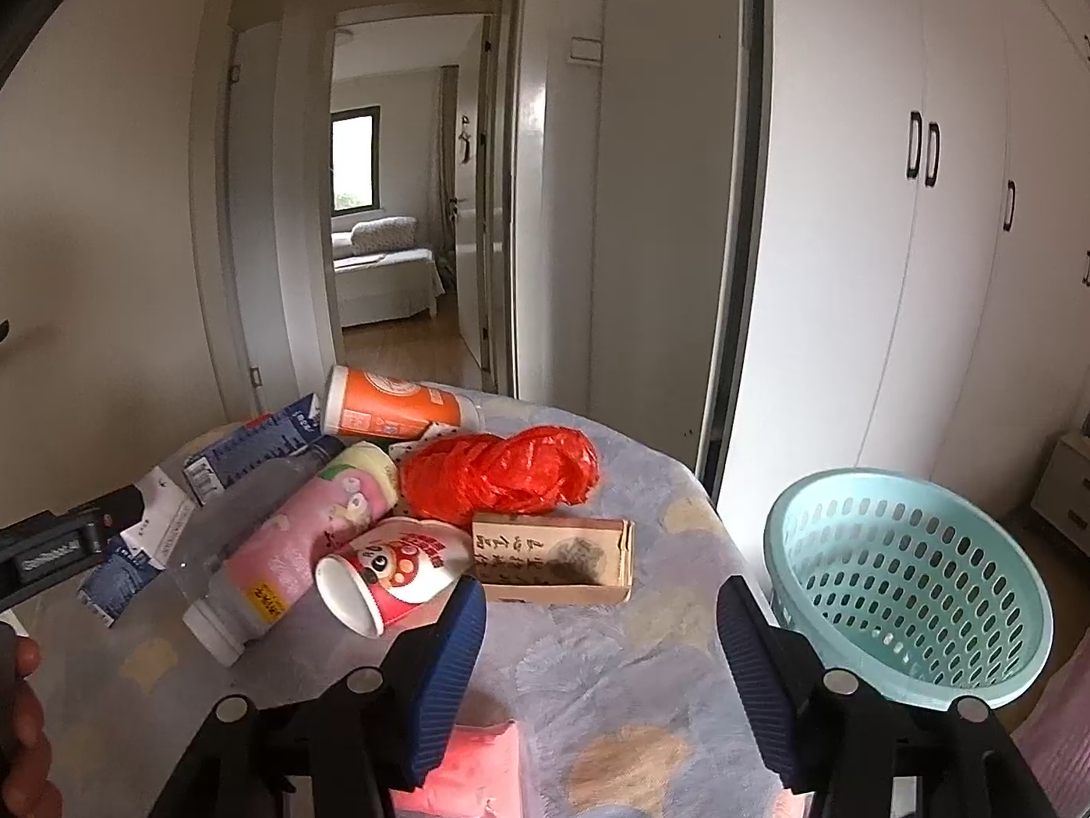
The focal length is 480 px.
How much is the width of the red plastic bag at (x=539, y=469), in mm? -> 43
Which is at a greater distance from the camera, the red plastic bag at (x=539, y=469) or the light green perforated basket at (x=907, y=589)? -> light green perforated basket
